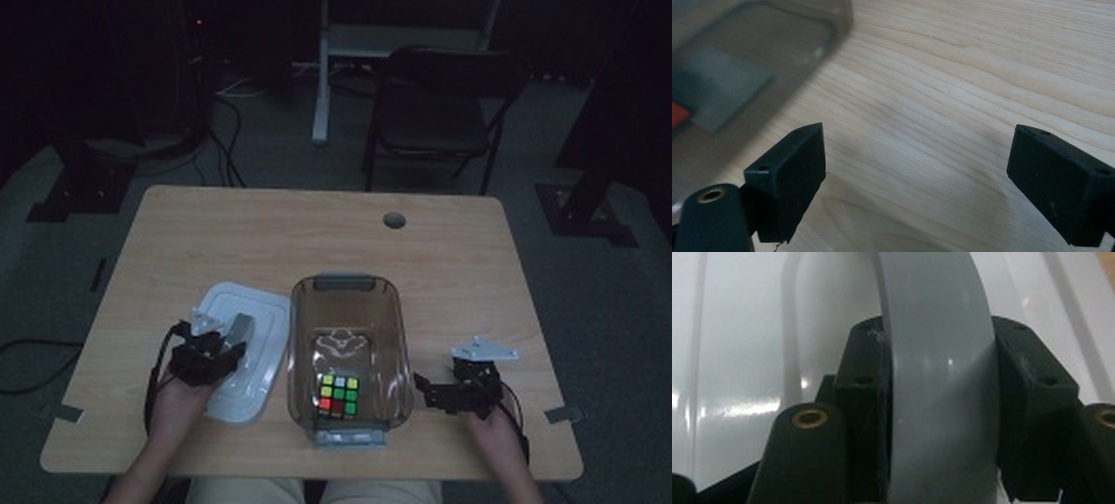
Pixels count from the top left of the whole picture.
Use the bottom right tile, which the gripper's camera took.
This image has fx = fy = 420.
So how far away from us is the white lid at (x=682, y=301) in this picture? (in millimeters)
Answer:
Approximately 140 millimeters
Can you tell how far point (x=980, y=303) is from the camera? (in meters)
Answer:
Approximately 0.089 meters
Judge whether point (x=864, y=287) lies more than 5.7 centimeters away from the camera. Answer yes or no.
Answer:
Yes
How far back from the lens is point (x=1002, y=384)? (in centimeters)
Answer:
Approximately 8.3 centimeters
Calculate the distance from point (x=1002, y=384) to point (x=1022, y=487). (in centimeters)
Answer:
Approximately 1.9 centimeters
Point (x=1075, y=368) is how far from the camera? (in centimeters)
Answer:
Approximately 14.3 centimeters
